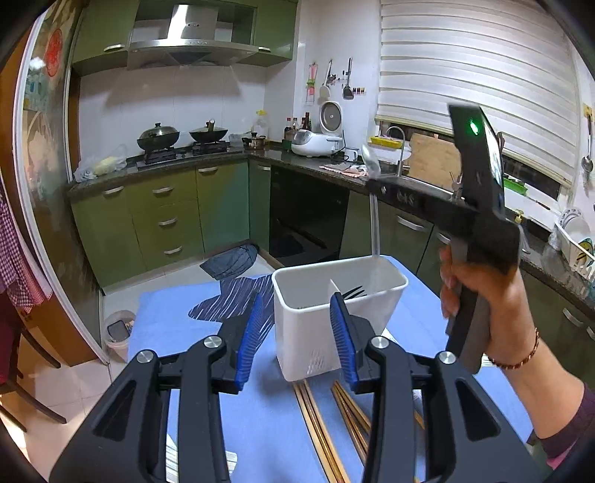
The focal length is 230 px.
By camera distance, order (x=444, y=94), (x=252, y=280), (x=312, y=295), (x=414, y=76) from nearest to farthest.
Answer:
(x=312, y=295)
(x=252, y=280)
(x=444, y=94)
(x=414, y=76)

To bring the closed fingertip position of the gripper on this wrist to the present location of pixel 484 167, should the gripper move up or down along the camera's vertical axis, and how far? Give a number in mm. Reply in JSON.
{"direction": "up", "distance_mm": 86}

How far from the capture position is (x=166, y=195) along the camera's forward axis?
1270mm

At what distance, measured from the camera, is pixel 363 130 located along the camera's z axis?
54.68 inches

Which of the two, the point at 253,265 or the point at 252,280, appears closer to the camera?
the point at 252,280

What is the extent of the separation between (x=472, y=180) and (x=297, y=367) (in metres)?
0.264

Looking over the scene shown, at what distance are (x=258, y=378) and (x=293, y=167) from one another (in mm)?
1111

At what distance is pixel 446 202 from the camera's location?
0.130 meters

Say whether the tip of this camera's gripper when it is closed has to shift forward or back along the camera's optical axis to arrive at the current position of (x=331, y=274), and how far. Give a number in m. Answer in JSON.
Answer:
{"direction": "forward", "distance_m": 0.132}

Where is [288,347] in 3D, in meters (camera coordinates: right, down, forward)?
(-0.007, 0.112, 0.226)

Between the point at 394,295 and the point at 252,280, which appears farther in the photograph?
the point at 252,280

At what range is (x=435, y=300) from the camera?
428 mm

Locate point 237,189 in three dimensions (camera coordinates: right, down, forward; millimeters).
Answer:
(-423, -396, 1610)

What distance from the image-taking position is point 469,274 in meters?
0.136

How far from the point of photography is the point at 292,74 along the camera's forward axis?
1574 mm

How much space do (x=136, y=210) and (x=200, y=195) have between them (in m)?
0.454

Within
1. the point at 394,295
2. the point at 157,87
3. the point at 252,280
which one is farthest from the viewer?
the point at 157,87

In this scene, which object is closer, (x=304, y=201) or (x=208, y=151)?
(x=304, y=201)

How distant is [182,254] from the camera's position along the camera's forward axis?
1535 mm

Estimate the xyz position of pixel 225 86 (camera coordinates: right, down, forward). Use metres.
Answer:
(-0.624, -1.408, 1.632)

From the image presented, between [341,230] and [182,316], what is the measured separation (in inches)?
34.09

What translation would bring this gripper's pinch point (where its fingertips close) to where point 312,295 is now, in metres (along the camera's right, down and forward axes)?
(0.020, 0.028, 0.137)

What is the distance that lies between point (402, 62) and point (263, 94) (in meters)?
1.368

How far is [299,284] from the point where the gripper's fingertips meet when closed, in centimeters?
12.4

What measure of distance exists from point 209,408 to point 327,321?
17.3 cm

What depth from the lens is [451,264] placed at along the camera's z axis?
16.1cm

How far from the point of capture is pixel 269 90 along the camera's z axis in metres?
1.837
